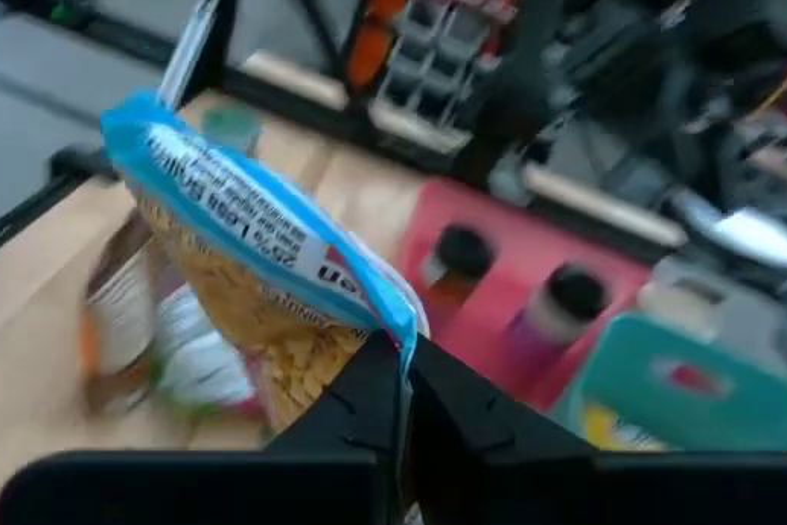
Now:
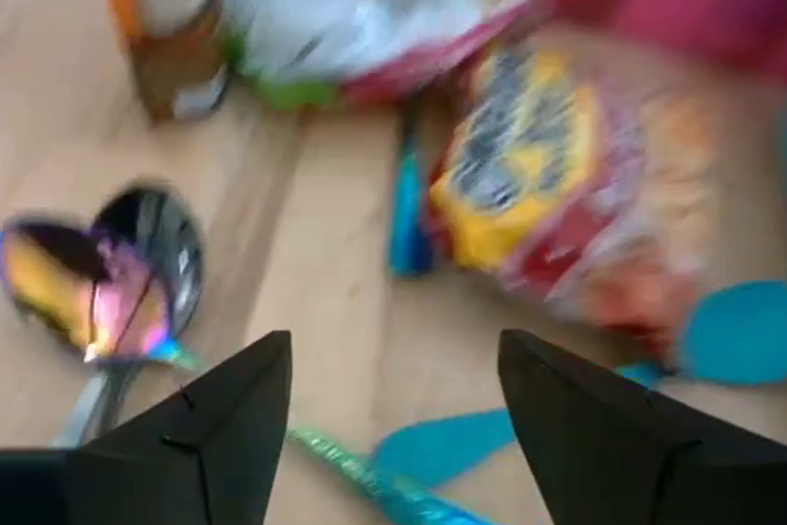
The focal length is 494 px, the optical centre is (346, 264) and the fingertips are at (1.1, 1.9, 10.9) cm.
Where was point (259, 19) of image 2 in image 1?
[175, 355]
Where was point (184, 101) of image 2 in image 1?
[114, 403]
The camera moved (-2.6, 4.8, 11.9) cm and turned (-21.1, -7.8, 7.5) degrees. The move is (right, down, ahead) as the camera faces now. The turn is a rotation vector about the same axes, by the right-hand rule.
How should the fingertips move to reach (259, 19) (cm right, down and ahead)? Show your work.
In image 1: (175, 355)
Lens distortion: small
With the camera's turn undone = (175, 355) rotated by (21.1, 7.8, -7.5) degrees = (250, 188)
Disparity in y = 188 - 19 = 169 px
Pixels from centre = 188 - 264 = -76 px
Depth = (focal length · move down - pixels from centre · move ahead) / disparity = (494 · 4.8 - (-76) · 11.9) / 169 = (2371.2 - (-904.4)) / 169 = 3275.6 / 169 = 19.4 cm
Right of the camera = (x - centre x) · depth / focal length = (259 - 346) · 19.4 / 494 = -3.4 cm
Down from the camera = (y - centre y) · depth / focal length = (19 - 264) · 19.4 / 494 = -9.6 cm
From the fingertips = (right, down, depth) - fingertips = (-3.4, -9.6, 19.4) - (1.1, 1.9, 10.9) = (-4.5, -11.5, 8.5) cm
Would the fingertips close on that exact spot? no
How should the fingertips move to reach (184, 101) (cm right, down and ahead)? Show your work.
In image 1: (114, 403)
Lens distortion: small
With the camera's turn undone = (114, 403) rotated by (21.1, 7.8, -7.5) degrees = (206, 238)
Disparity in y = 238 - 101 = 137 px
Pixels from centre = 238 - 264 = -26 px
Depth = (focal length · move down - pixels from centre · move ahead) / disparity = (494 · 4.8 - (-26) · 11.9) / 137 = (2371.2 - (-309.4)) / 137 = 2680.6 / 137 = 19.6 cm
Right of the camera = (x - centre x) · depth / focal length = (184 - 346) · 19.6 / 494 = -6.4 cm
Down from the camera = (y - centre y) · depth / focal length = (101 - 264) · 19.6 / 494 = -6.5 cm
From the fingertips = (right, down, depth) - fingertips = (-6.4, -6.5, 19.6) - (1.1, 1.9, 10.9) = (-7.5, -8.4, 8.7) cm
Would the fingertips close on that exact spot? no
